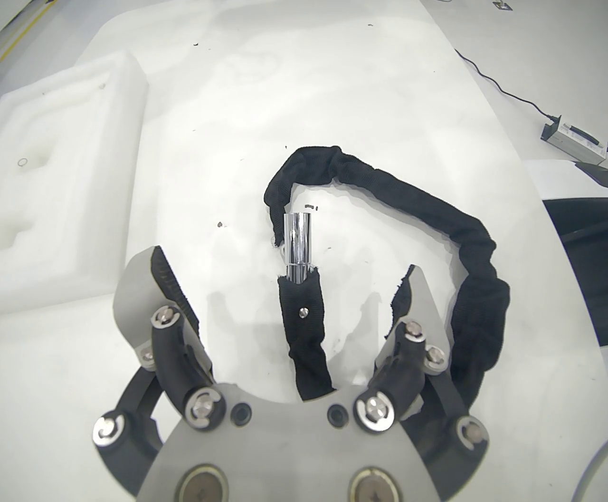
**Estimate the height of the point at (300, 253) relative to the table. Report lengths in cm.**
The point at (300, 253) is 3.0 cm above the table.

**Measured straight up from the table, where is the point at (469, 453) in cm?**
Relative to the table, the height of the point at (469, 453) is 9.7 cm.

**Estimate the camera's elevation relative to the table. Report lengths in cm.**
The lens's height over the table is 17.3 cm.

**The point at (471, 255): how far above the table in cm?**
Measured up from the table, the point at (471, 255) is at 1.5 cm.

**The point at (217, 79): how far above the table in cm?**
Relative to the table, the height of the point at (217, 79) is 0.0 cm.

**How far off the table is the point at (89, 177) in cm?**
The point at (89, 177) is 4.0 cm above the table.

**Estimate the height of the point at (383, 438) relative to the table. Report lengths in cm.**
Relative to the table, the height of the point at (383, 438) is 10.5 cm.

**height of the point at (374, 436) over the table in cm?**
The point at (374, 436) is 10.5 cm above the table.

